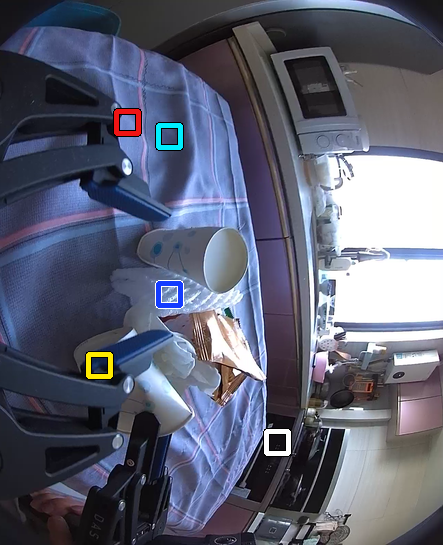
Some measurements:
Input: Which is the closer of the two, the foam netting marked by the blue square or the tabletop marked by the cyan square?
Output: the foam netting
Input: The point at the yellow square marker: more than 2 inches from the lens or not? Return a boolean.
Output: true
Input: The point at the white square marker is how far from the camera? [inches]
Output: about 44.6 inches
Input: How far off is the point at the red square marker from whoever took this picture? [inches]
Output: about 5.8 inches
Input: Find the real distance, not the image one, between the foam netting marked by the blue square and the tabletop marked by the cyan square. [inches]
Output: about 7.4 inches
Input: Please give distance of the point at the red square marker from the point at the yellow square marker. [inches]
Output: about 8.0 inches
